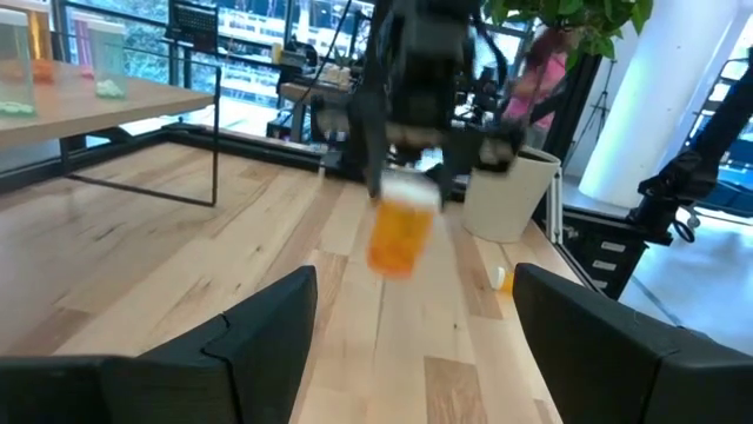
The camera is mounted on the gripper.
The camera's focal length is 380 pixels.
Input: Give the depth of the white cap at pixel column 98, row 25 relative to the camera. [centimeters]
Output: 32
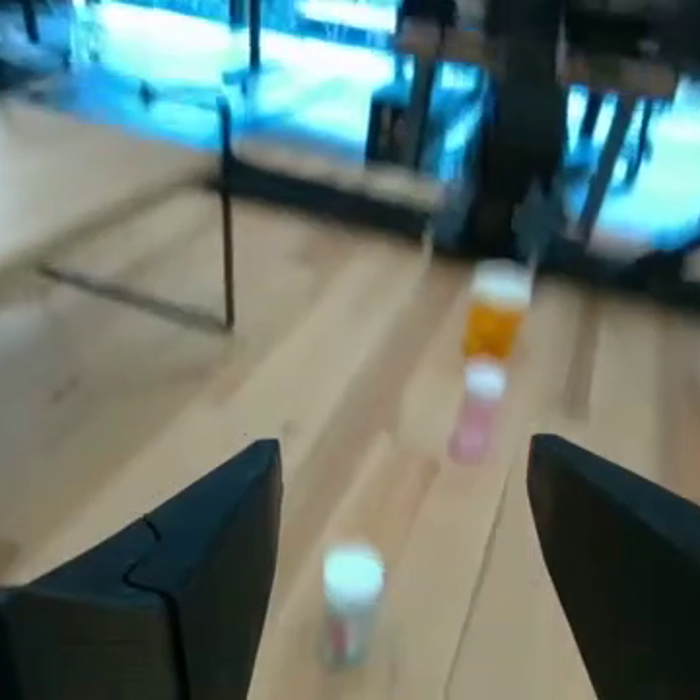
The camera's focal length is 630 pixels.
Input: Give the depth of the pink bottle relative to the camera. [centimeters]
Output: 40
